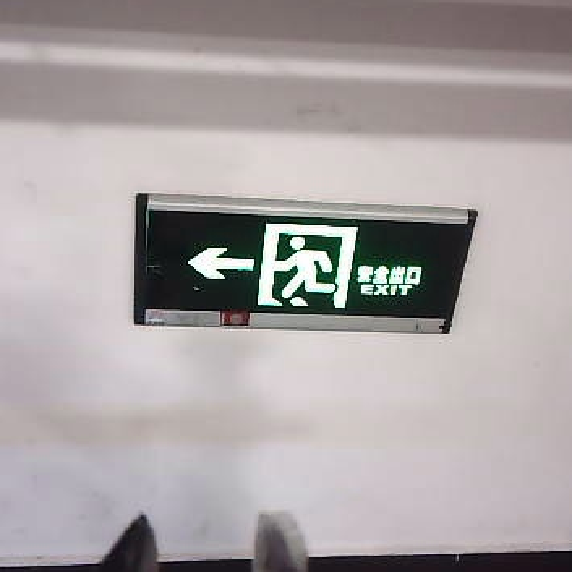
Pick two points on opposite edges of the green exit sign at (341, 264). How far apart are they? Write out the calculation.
Real size ≈ 35.8 cm
Opposite edges: (137, 259), (463, 268)
Apparent size = sqrt((463 - 137)^2 + (268 - 259)^2) = 326 px
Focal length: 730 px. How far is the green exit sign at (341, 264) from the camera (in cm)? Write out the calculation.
Depth = focal length * real size / apparent size = 730 * 35.8 / 326 = 80.2 cm
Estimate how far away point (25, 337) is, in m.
0.81
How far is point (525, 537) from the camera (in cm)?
107.7
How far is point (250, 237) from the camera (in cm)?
78.0
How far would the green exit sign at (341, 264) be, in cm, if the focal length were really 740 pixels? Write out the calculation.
Depth = focal length * real size / apparent size = 740 * 35.8 / 326 = 81.3 cm
